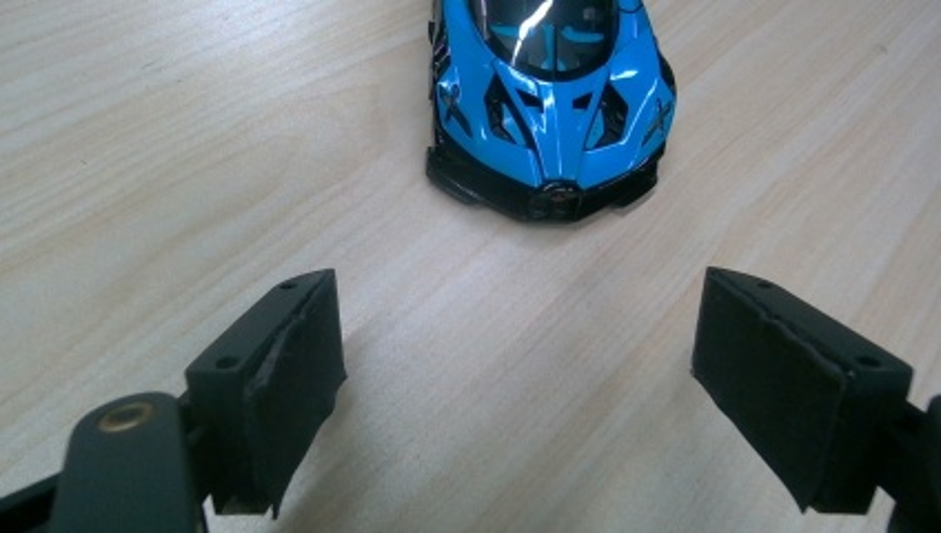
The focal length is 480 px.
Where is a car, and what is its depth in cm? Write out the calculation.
Position in the image: (553, 83)
Edges: (433, 111), (673, 111)
Apparent span = 673 - 433 = 240 px
Physical span ~ 6.5 cm
Distance from the camera = focal length * physical span / apparent span = 480 * 6.5 / 240 = 13.0 cm
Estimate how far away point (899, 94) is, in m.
0.182
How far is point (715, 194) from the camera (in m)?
0.151
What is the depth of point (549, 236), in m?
0.137
